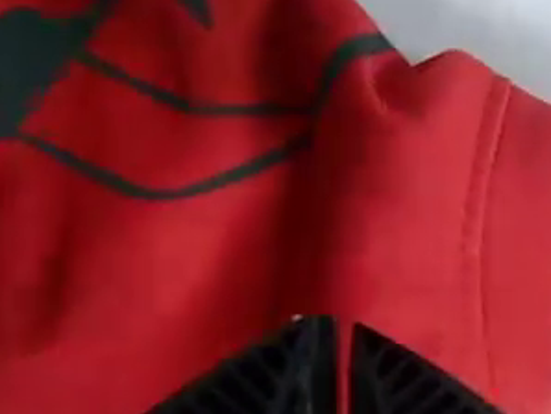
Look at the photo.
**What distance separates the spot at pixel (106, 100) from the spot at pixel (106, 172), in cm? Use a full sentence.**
Between the spot at pixel (106, 100) and the spot at pixel (106, 172), the distance is 1.5 cm.

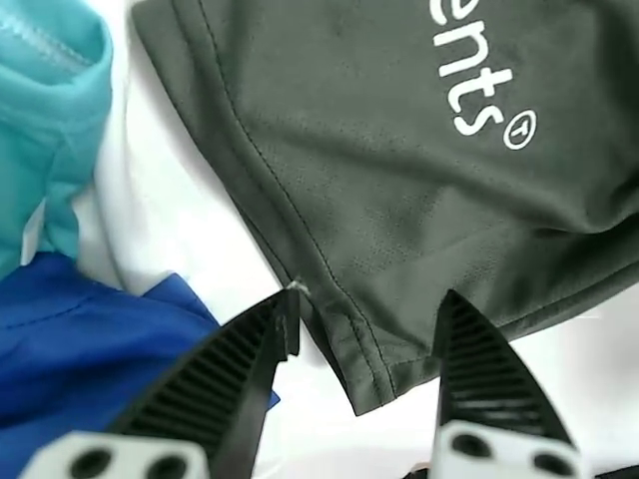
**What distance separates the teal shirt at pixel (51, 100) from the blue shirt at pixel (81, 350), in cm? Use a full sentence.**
Between the teal shirt at pixel (51, 100) and the blue shirt at pixel (81, 350), the distance is 7.4 cm.

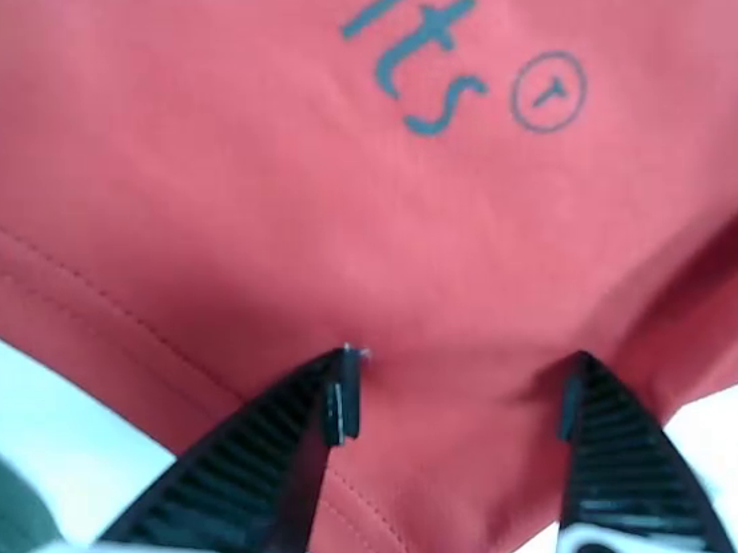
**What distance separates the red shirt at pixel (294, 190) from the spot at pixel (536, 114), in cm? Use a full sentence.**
Between the red shirt at pixel (294, 190) and the spot at pixel (536, 114), the distance is 4.1 cm.

